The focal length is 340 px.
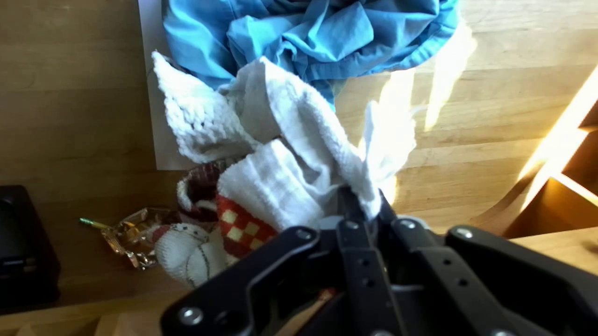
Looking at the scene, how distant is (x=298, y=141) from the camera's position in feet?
0.538

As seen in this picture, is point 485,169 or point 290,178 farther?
point 485,169

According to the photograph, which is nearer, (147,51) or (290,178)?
(290,178)

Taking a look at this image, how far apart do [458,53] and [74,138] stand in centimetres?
47.5

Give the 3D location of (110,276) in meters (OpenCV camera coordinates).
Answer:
(-0.282, 0.158, 0.509)

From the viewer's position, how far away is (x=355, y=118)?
45.2 centimetres

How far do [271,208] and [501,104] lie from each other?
0.446 metres

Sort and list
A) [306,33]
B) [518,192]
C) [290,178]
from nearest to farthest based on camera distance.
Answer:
[290,178]
[306,33]
[518,192]

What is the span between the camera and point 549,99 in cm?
48.5

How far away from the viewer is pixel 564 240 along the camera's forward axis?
44.0 cm

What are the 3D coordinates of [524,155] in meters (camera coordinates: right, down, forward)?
(0.347, -0.023, 0.532)

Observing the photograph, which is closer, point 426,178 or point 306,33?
point 306,33

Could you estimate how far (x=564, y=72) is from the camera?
466 millimetres

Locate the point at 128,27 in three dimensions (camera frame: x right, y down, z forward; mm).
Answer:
(-177, -146, 351)

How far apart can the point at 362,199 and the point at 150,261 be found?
17.66 inches

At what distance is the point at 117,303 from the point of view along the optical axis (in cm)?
34.4

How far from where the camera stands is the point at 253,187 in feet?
0.535

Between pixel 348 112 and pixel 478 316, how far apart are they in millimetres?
385

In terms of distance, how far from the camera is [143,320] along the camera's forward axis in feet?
1.080

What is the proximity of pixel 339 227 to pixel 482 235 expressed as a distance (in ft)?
0.162

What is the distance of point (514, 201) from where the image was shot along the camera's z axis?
0.579 meters

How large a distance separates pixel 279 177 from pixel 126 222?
15.09 inches

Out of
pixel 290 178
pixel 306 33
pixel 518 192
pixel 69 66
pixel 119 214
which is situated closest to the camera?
pixel 290 178
